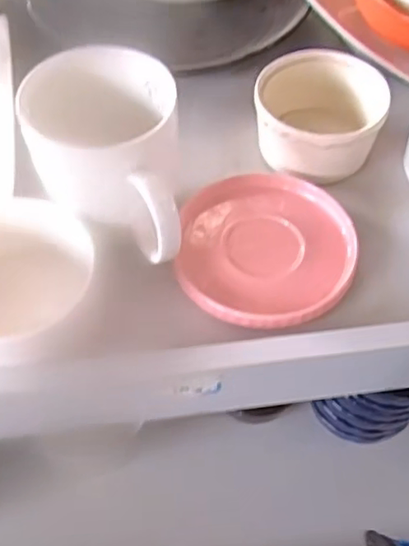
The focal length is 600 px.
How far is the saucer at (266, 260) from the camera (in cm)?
40.1
